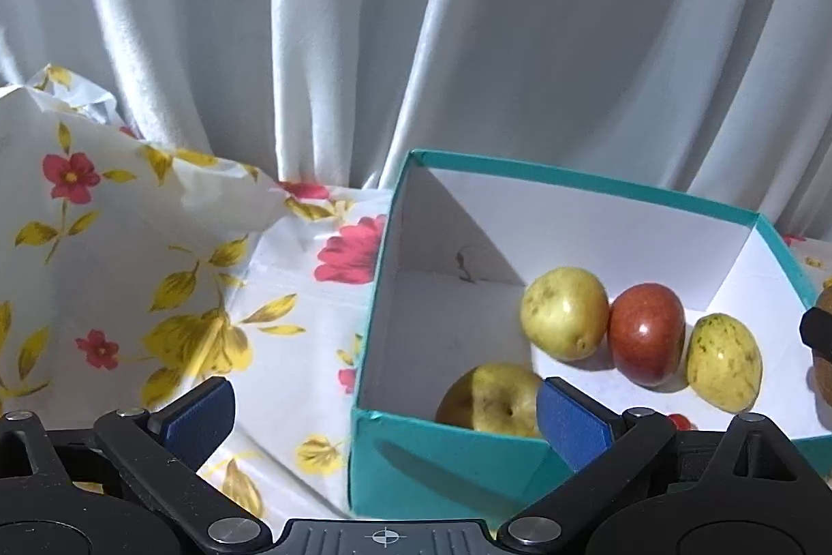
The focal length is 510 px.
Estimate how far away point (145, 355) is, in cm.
31.6
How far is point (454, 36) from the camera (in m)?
0.371
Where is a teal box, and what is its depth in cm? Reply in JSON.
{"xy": [451, 461], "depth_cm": 19.2}
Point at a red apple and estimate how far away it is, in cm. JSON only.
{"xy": [649, 333], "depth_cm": 30.0}
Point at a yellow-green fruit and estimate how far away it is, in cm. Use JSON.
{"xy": [723, 362], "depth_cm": 28.4}
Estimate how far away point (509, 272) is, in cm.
39.3
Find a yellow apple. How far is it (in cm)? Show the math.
Position in the image: (563, 312)
Edge pixels: (555, 358), (573, 267)
Size in the image = √((573 − 555)² + (358 − 267)²) = 93 px
Actual size ≈ 6.2 cm
Depth = focal length × actual size ÷ size in the image = 510 × 6.2 ÷ 93 = 34.0 cm
